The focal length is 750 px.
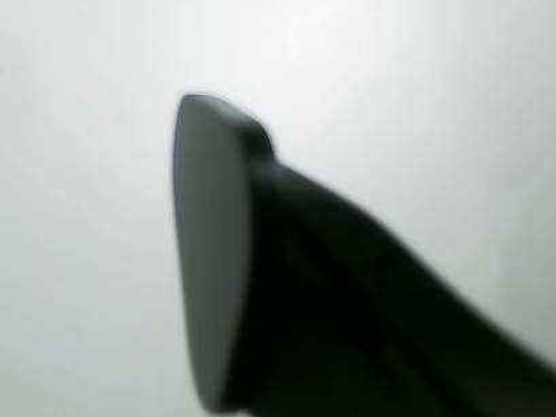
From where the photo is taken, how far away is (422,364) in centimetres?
6.9

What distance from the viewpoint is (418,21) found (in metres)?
0.377

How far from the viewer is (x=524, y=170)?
379 millimetres

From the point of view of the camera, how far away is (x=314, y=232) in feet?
0.281

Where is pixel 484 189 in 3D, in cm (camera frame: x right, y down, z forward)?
(8.5, -0.9, 36.8)

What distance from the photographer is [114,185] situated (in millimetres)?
295

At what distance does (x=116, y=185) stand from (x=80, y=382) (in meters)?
0.079

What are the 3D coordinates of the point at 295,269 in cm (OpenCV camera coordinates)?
(0.1, 0.7, 8.6)

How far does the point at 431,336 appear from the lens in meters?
0.073

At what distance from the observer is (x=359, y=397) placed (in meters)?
0.077

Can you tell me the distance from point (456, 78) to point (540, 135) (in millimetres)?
46

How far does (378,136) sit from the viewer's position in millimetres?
352

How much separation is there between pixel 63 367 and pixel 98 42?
13.6 cm

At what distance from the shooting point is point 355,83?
354 millimetres

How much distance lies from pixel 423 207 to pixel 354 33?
0.084 meters

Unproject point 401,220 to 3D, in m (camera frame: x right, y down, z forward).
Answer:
(0.048, 0.005, 0.346)
